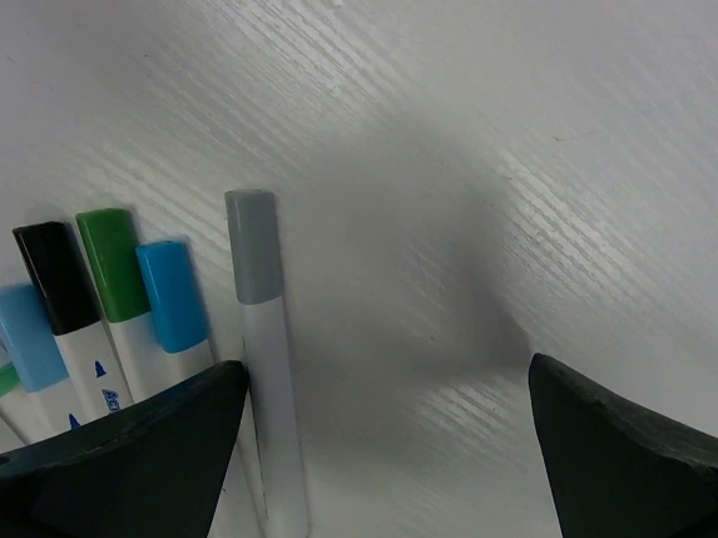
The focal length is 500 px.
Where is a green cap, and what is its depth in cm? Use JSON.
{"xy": [107, 228], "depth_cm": 13.3}
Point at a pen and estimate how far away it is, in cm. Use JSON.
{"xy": [248, 207], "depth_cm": 13.4}
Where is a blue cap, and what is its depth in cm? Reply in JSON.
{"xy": [177, 306], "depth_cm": 14.0}
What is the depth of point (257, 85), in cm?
12.8
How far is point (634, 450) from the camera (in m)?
0.082
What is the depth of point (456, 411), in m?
0.160
